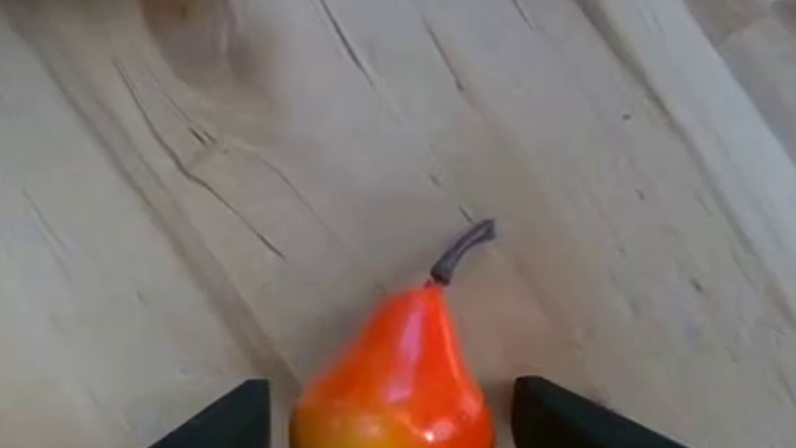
Q: Please find the distance between the small orange-red pear-shaped fruit and the gripper's fingertips. Reply in plain English.
A: The gap is 0.6 in.
